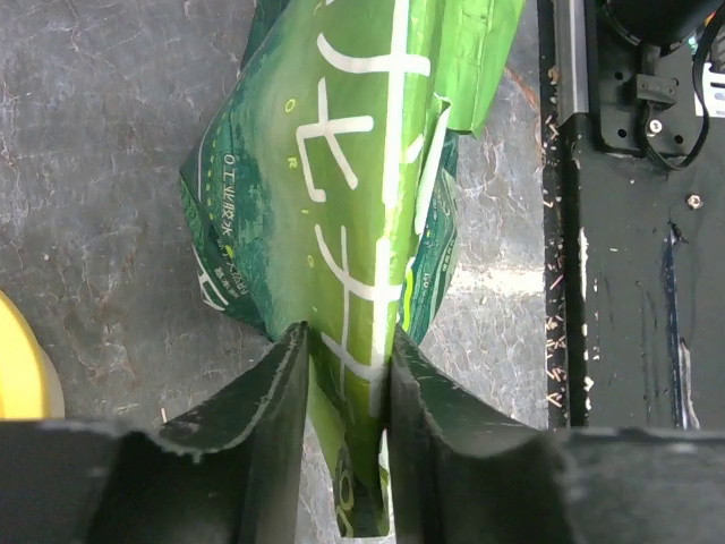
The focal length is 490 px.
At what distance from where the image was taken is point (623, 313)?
0.305m

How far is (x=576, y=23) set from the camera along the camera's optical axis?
0.333m

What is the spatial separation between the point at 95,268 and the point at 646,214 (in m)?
0.334

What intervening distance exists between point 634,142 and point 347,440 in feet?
0.956

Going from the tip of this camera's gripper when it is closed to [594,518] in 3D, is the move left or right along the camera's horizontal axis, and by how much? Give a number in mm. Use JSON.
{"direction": "right", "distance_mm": 20}

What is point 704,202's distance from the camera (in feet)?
1.055

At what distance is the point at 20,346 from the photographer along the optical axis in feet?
0.578

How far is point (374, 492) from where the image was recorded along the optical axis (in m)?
0.123

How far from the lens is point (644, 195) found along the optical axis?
12.53 inches

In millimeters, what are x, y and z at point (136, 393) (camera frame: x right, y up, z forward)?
(-120, -65, 256)

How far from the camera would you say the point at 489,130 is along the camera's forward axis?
313 mm

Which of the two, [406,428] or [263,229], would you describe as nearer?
[406,428]

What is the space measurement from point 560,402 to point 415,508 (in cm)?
24.7

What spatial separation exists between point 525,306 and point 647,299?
81 millimetres

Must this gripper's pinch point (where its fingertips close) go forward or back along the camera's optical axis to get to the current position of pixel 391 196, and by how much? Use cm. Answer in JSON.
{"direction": "back", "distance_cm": 4.5}

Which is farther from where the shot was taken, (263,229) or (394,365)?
(263,229)

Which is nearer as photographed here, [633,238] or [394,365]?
[394,365]

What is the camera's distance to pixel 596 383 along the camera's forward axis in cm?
29.6

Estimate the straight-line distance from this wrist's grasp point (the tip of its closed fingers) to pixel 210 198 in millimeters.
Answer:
77

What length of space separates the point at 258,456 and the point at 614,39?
36.5 cm

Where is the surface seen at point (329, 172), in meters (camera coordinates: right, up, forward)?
(-0.008, 0.023, 0.114)

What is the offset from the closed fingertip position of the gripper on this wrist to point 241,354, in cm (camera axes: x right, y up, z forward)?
(-6.1, -2.6, 11.8)

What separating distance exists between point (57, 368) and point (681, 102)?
16.21 inches

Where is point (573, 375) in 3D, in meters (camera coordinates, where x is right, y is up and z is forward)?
(0.128, -0.063, 0.298)

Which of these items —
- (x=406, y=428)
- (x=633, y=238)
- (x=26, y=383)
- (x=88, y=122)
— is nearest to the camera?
(x=406, y=428)

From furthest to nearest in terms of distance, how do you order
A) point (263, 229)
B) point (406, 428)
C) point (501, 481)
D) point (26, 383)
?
point (26, 383) → point (263, 229) → point (406, 428) → point (501, 481)

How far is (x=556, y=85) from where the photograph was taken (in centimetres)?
32.9
